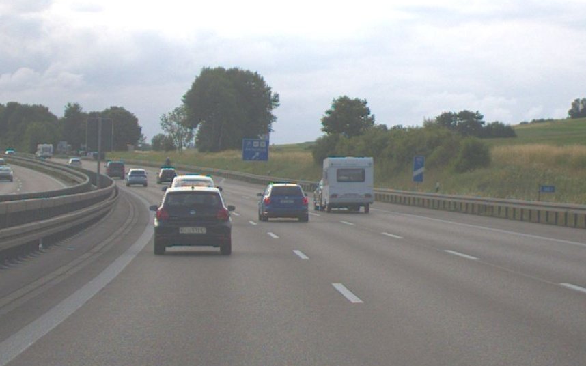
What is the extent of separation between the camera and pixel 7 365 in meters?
20.6

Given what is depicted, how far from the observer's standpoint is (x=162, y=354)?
2209cm

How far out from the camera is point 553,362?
2137cm

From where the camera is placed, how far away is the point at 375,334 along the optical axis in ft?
83.6
